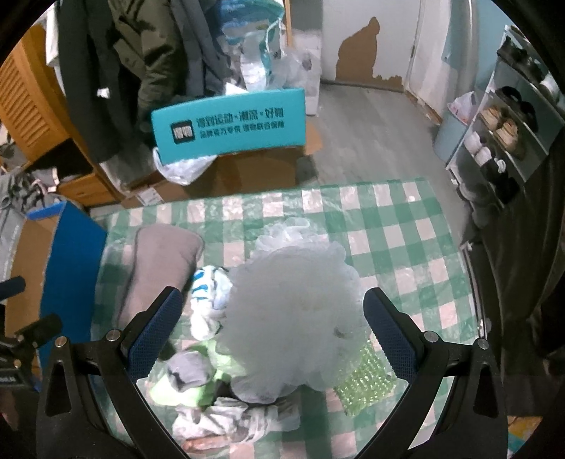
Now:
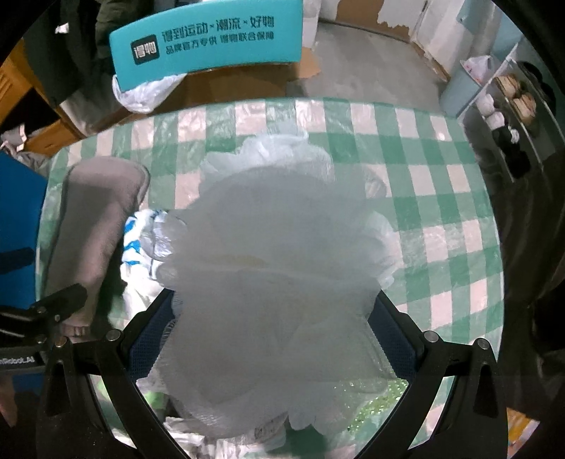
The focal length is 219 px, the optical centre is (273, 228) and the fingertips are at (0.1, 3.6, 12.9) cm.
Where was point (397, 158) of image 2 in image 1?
[374, 223]
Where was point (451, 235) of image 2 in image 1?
[419, 273]
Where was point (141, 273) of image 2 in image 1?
[207, 305]
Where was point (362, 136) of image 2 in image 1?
[348, 211]
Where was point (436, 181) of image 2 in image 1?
[405, 234]
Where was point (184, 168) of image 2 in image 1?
[229, 239]
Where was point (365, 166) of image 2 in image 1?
[351, 233]
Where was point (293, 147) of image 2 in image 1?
[302, 234]
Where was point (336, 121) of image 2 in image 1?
[329, 202]
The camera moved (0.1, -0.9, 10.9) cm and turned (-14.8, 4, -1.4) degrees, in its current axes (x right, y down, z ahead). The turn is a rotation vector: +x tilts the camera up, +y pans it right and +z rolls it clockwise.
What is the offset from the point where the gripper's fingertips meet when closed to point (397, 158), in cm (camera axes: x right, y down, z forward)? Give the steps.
In image 1: (374, 223)
Lens distortion: too large to triangulate
Depth by eye ≈ 19.9 cm
Right of the camera ≈ 13.3 cm
Down from the camera ≈ -7.6 cm
Offset = (right, down, depth) - fingertips = (13.3, -7.6, 19.9) - (0.1, 3.6, 12.9) = (13.2, -11.2, 7.0) cm
Would closing now pinch that exact spot? no
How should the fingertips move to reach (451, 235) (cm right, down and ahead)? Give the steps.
In image 1: (419, 273)
Lens distortion: too large to triangulate
Depth by eye ≈ 17.8 cm
Right of the camera ≈ 19.3 cm
Down from the camera ≈ 0.8 cm
Offset = (right, down, depth) - fingertips = (19.3, 0.8, 17.8) - (0.1, 3.6, 12.9) = (19.2, -2.8, 4.9) cm
Would closing now pinch that exact spot? no
